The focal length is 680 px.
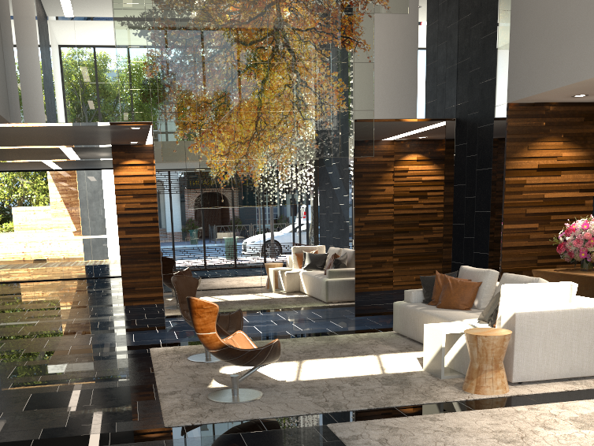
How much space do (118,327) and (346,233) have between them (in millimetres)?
3591

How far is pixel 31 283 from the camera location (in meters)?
17.0

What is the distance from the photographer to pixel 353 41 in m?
9.09

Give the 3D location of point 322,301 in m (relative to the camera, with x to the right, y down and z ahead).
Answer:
(0.38, 1.14, 10.00)

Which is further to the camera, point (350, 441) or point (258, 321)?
point (258, 321)

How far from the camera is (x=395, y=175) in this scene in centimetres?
1335

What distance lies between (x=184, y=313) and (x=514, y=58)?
5.10m

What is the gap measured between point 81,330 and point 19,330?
987 millimetres

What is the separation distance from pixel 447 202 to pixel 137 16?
5120 mm

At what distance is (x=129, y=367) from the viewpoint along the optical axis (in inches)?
278

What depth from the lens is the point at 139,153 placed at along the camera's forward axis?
12208mm

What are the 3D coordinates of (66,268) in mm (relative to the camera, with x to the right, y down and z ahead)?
(-6084, 1160, 17780)

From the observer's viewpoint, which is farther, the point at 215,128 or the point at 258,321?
the point at 258,321

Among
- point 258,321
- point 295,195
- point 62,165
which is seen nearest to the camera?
point 295,195

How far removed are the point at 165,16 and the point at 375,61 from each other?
3.08m

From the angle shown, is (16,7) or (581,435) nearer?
(581,435)

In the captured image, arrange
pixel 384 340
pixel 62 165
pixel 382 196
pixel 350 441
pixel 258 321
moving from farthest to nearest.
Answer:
1. pixel 62 165
2. pixel 382 196
3. pixel 258 321
4. pixel 384 340
5. pixel 350 441

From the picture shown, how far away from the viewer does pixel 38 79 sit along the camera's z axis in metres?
9.04

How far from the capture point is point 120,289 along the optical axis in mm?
14914

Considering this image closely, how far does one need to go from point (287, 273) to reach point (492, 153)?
3159mm

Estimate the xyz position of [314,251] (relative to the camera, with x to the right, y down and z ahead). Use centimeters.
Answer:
(25, 42, 996)

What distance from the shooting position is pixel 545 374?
601 cm

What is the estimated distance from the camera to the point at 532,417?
5026 mm
